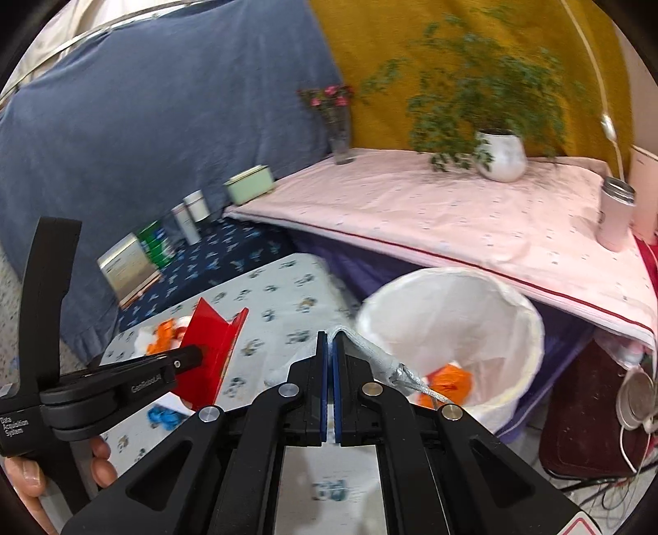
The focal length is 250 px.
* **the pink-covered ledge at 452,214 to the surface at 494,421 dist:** 406 mm
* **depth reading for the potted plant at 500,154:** 499 mm
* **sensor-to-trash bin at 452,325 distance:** 427 mm
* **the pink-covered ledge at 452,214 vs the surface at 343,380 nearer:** the surface at 343,380
